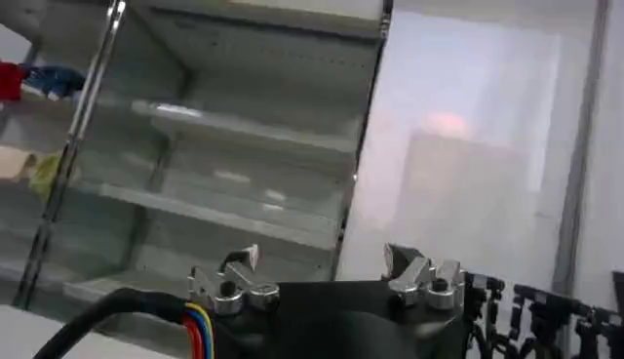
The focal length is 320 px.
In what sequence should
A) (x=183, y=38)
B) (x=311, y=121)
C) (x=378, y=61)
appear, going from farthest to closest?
1. (x=311, y=121)
2. (x=183, y=38)
3. (x=378, y=61)

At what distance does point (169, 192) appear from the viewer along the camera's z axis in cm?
155.5

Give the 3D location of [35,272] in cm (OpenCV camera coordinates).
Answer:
(-91.7, 28.3, 104.5)

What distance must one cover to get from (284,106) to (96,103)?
784 millimetres

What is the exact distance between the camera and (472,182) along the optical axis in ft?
5.387

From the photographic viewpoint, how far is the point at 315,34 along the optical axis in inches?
44.48

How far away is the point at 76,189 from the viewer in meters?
1.126

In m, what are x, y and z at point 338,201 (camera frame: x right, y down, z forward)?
(0.104, 0.071, 1.479)

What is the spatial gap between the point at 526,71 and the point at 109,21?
193.8 cm

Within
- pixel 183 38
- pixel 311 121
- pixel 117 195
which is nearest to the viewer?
pixel 117 195

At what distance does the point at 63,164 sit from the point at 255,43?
0.809 m

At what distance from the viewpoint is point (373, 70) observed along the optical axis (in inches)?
40.24

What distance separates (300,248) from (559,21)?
5.971 feet

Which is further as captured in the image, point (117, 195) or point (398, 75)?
point (398, 75)

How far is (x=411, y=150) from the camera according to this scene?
1.672 metres

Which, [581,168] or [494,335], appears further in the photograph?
[581,168]

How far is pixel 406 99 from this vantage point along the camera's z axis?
67.41 inches

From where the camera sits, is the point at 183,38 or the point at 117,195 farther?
the point at 183,38

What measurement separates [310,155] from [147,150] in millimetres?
742

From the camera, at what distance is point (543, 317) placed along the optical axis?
3.706 feet

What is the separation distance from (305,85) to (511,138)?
1.090 metres

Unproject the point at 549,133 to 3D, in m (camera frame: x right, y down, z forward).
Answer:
(1.201, -0.270, 1.645)

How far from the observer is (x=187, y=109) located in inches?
49.46
